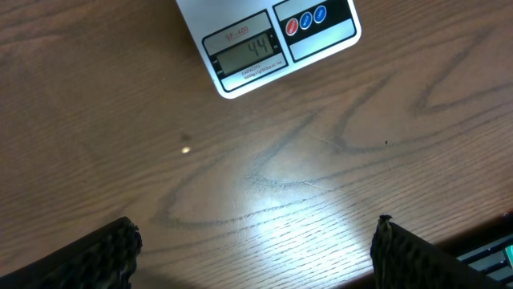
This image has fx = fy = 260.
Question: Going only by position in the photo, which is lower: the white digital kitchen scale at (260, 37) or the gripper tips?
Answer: The gripper tips.

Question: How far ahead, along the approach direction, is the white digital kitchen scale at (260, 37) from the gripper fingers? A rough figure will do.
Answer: Roughly 0.20m.

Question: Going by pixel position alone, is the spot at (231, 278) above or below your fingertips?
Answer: Below.

